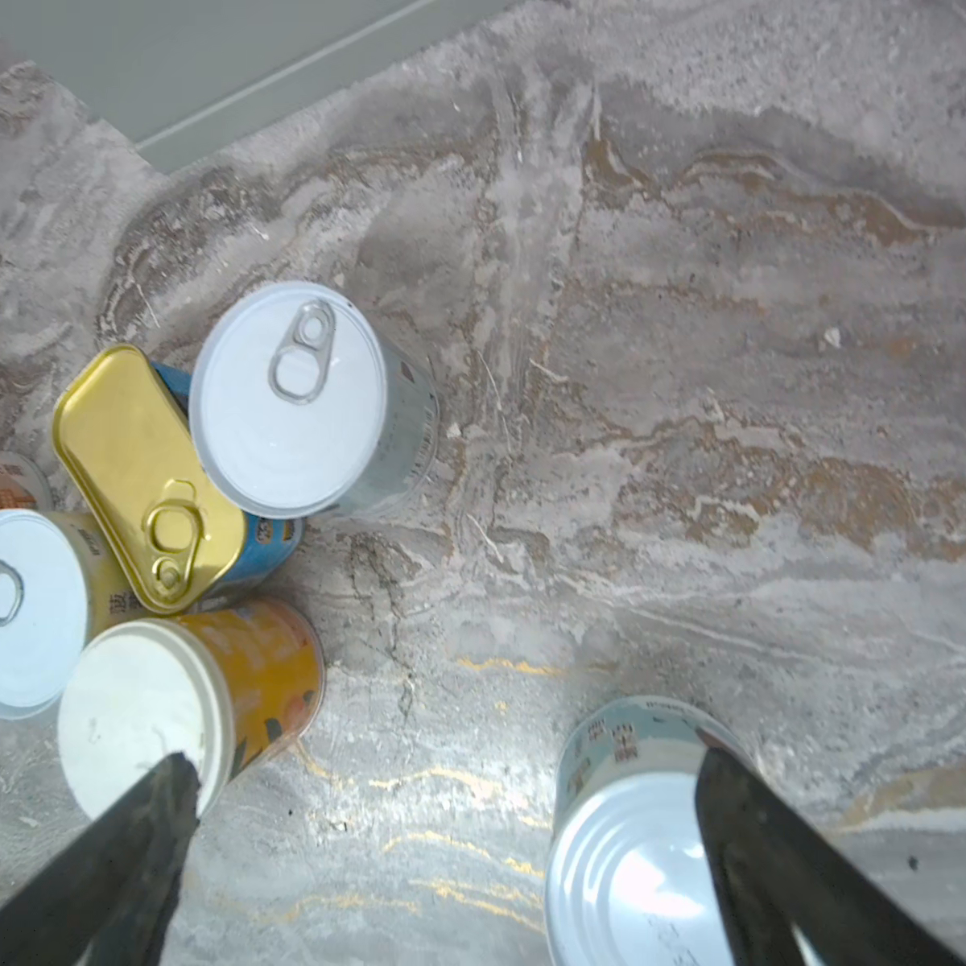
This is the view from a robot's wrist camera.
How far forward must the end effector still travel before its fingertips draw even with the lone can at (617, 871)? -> ~0.02 m
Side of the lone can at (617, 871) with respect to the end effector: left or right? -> right
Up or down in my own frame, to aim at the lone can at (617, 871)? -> down
